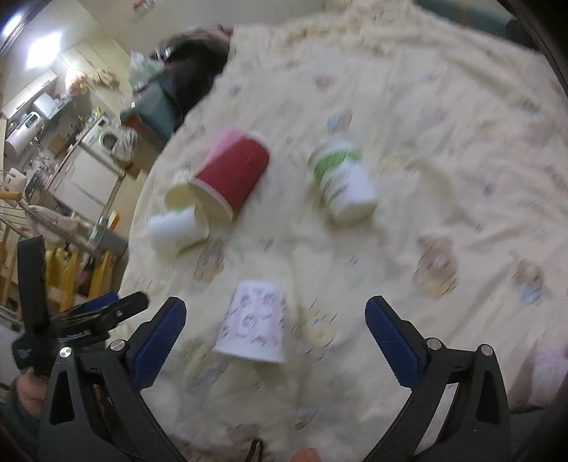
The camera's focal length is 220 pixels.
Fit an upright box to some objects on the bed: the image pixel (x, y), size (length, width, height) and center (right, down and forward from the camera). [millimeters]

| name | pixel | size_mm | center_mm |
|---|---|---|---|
| white paper cup | [252, 328] | [74, 51, 66] | [-21, 88, 195] |
| white paper cup | [349, 194] | [80, 61, 64] | [71, -56, 247] |

